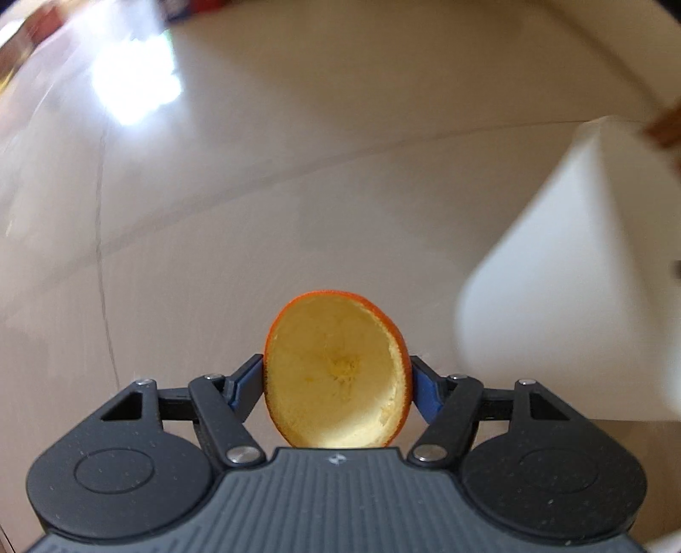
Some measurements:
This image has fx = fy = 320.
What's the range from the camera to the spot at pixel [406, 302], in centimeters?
39.2 cm.
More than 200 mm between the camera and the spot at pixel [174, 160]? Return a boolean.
True
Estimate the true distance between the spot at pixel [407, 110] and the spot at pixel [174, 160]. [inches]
16.5 in.
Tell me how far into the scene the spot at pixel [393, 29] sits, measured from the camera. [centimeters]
62.9 cm.
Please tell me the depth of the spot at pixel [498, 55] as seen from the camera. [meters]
0.647 m.
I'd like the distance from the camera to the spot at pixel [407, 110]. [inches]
20.1 in.
